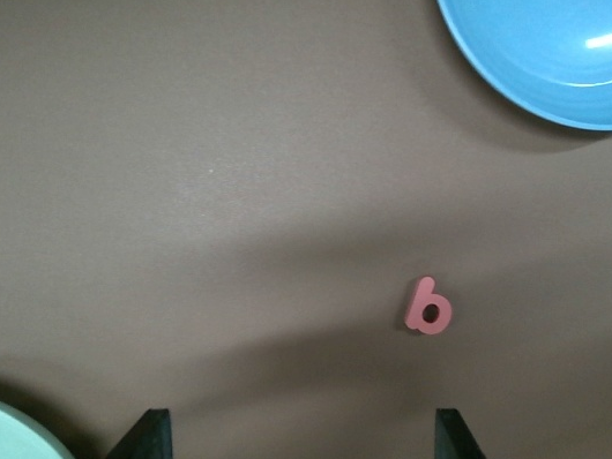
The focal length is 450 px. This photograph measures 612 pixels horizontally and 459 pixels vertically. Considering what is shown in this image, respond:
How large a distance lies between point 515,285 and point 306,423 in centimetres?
15.4

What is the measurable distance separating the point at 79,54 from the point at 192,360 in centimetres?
18.4

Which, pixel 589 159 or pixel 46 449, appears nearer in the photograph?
pixel 46 449

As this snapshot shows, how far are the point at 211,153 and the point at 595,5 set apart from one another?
0.239m

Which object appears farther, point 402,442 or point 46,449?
point 402,442

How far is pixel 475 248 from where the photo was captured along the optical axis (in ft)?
0.870

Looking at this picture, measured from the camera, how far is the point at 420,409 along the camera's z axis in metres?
0.269

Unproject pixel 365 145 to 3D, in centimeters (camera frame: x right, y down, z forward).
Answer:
(3.5, -4.9, 26.2)

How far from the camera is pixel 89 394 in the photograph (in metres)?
0.265

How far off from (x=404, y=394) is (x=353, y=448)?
0.150 ft

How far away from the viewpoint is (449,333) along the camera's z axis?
26.8 cm

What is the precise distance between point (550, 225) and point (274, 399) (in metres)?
0.199

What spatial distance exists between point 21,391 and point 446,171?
280mm

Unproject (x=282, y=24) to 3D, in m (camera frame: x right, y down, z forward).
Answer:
(-0.013, -0.116, 0.258)

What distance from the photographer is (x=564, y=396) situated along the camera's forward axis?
0.887 feet

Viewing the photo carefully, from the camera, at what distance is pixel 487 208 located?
264 mm

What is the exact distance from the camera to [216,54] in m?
0.258

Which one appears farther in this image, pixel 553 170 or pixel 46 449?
pixel 553 170

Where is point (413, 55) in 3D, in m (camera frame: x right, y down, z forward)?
(0.063, -0.101, 0.260)

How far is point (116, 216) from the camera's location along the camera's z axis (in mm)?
261

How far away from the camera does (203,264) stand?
0.864 feet
